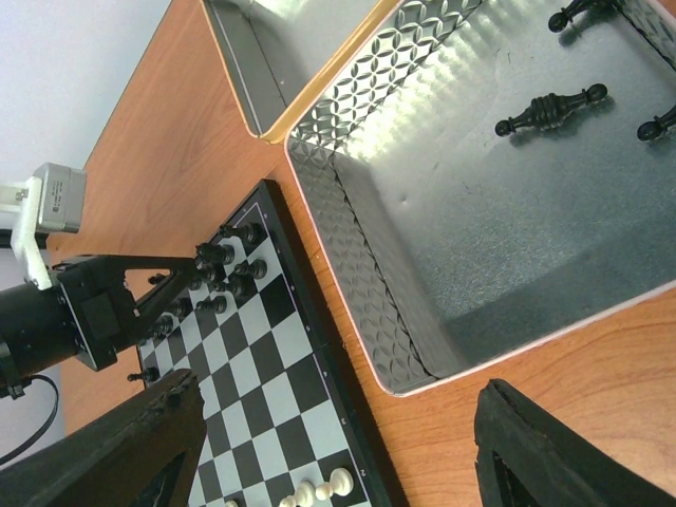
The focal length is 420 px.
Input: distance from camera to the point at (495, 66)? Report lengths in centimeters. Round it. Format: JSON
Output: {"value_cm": 22}
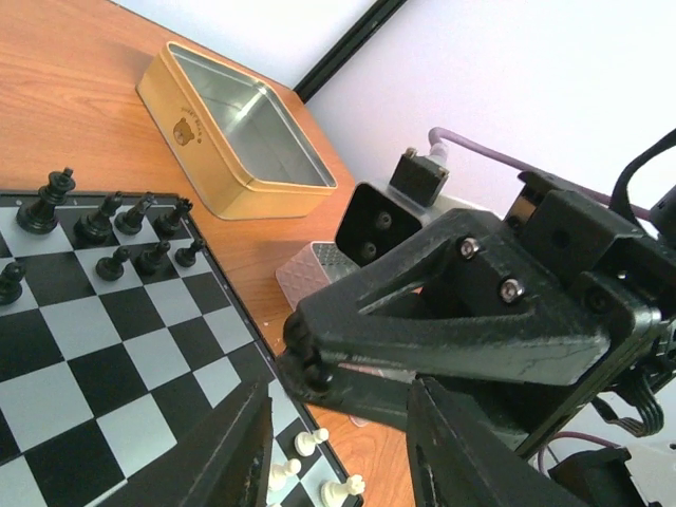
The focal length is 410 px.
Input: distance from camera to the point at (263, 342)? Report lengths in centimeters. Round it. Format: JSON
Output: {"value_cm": 32}
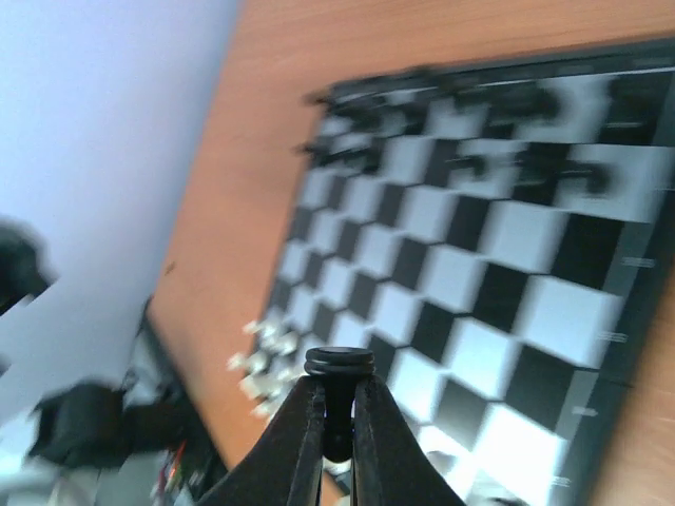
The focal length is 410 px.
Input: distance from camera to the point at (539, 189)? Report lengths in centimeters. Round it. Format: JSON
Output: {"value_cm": 20}
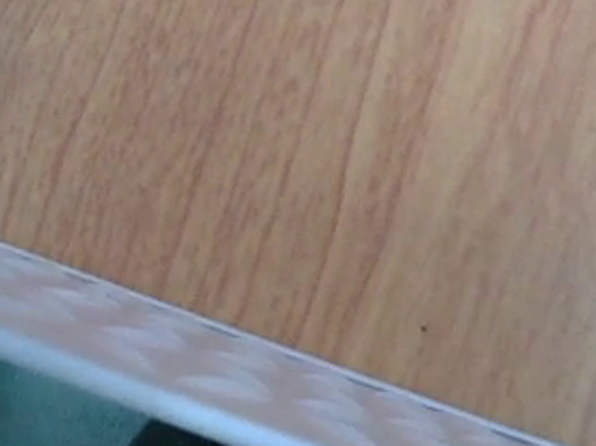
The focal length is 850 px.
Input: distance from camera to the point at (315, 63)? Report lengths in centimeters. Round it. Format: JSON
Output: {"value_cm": 11}
